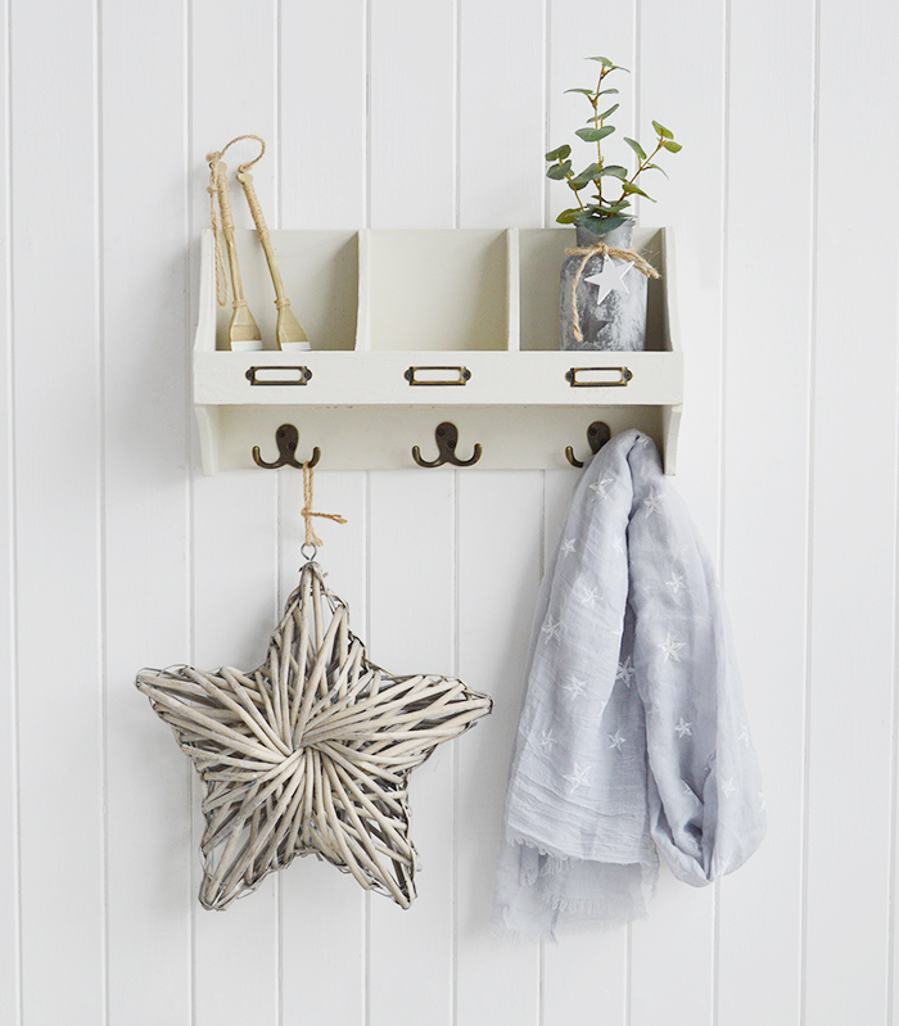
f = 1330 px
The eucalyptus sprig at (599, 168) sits 1192 mm from the camera.
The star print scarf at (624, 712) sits 1270 mm from the camera.
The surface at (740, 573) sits 1305 mm from the camera.
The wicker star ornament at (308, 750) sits 1212 mm from the camera.
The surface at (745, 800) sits 1226 mm from the camera.
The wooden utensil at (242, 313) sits 1243 mm from the camera.
